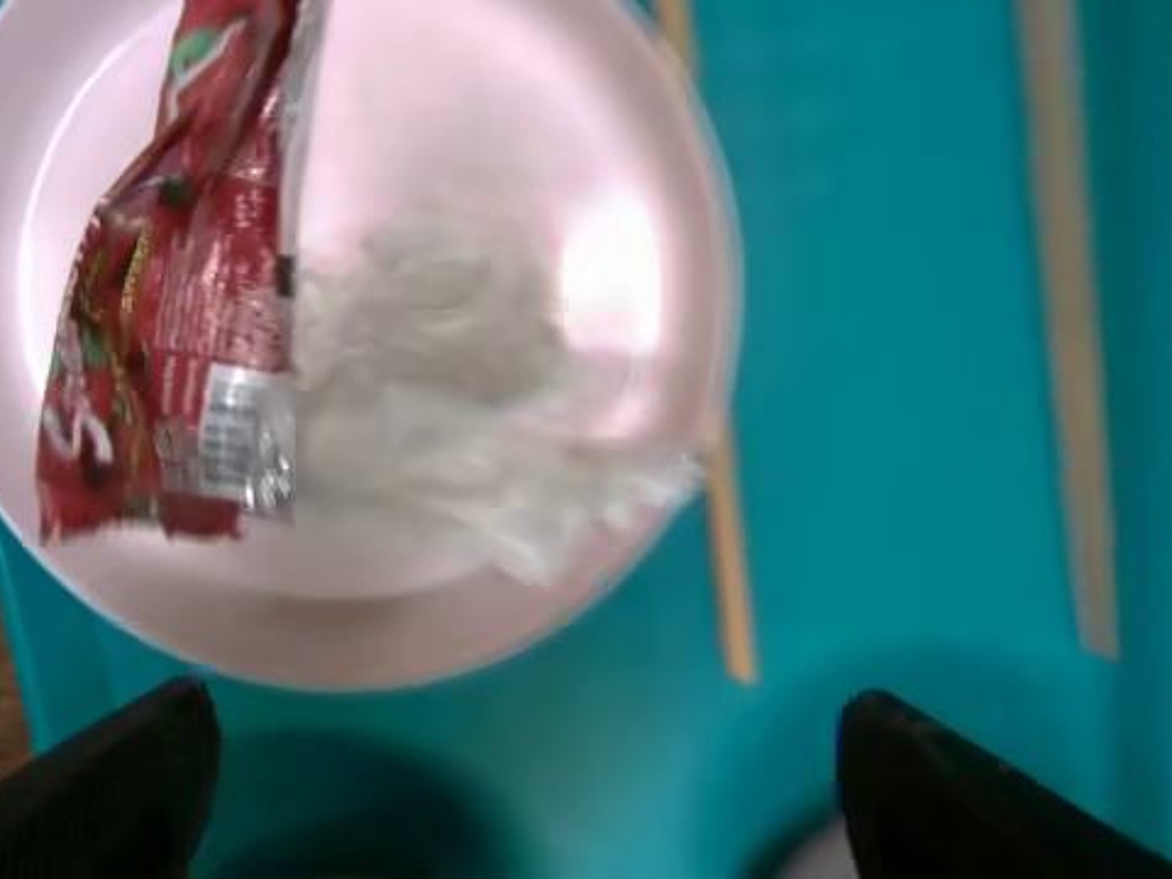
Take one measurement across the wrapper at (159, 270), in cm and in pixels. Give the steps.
Actual size: about 4.9 cm
Opposite edges: (73, 266), (290, 277)
Apparent size = sqrt((290 - 73)^2 + (277 - 266)^2) = 217 px
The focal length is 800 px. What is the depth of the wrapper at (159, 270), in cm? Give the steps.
Distance from the camera = focal length * actual size / apparent size = 800 * 4.9 / 217 = 18.1 cm
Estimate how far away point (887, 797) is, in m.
0.084
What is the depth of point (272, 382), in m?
0.206
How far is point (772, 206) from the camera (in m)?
0.212
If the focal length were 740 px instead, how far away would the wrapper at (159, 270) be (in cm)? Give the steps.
Distance from the camera = focal length * actual size / apparent size = 740 * 4.9 / 217 = 16.7 cm
